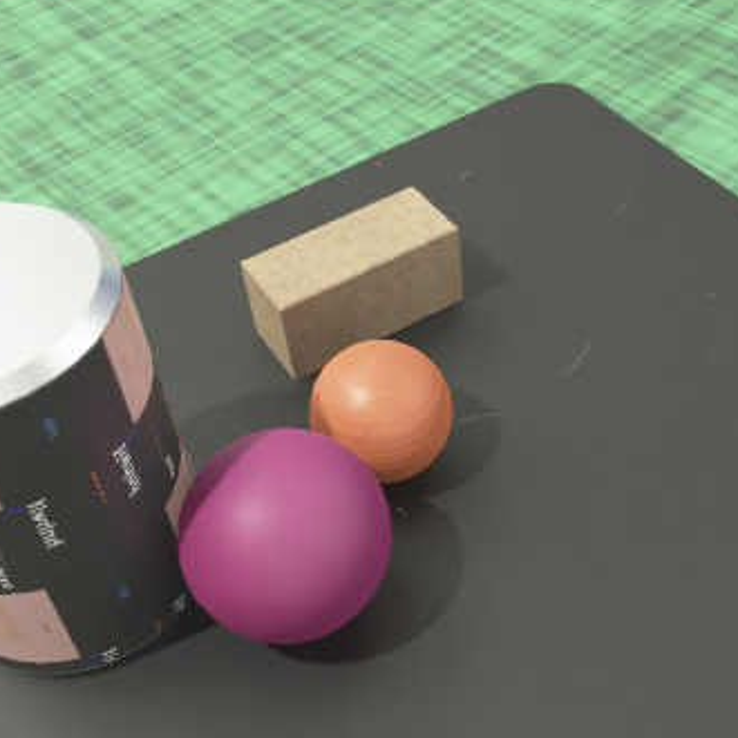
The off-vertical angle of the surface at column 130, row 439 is 0 degrees.
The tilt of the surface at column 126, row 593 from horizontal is 90 degrees.
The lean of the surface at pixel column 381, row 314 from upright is 0 degrees.
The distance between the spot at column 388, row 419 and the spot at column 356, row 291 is 7cm.
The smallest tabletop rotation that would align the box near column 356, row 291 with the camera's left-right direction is 30 degrees.
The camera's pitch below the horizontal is 46 degrees.
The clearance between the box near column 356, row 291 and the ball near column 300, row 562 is 6cm.
